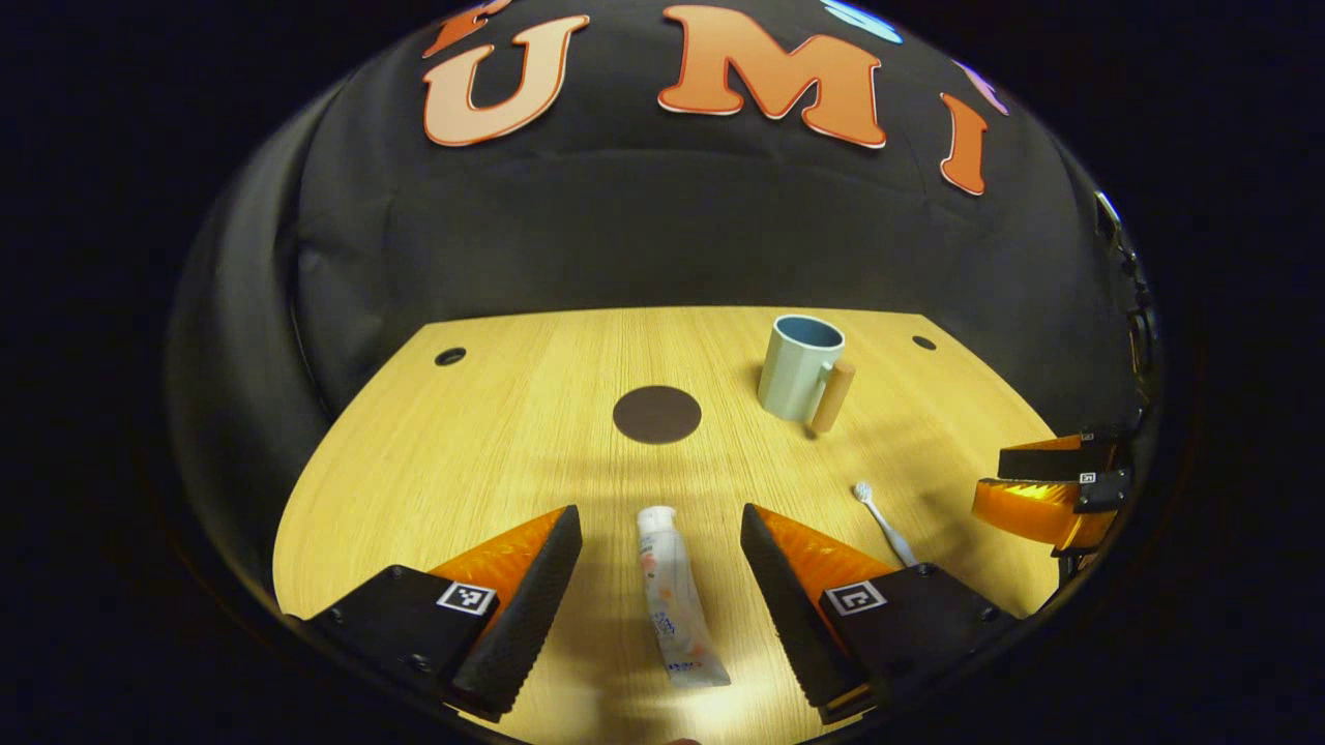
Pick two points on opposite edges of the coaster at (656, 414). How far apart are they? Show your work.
Real span ≈ 8.9 cm
Edges: (612, 414), (701, 414)
Span in the image = 701 − 612 = 89 px
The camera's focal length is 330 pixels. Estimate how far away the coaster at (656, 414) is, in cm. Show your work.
Distance = focal length × real span ÷ span in the image = 330 × 8.9 ÷ 89 = 33.0 cm
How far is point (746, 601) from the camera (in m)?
0.164
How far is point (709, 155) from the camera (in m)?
0.383
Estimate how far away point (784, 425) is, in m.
0.306
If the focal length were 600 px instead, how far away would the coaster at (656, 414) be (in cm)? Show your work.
Distance = focal length × real span ÷ span in the image = 600 × 8.9 ÷ 89 = 60.0 cm
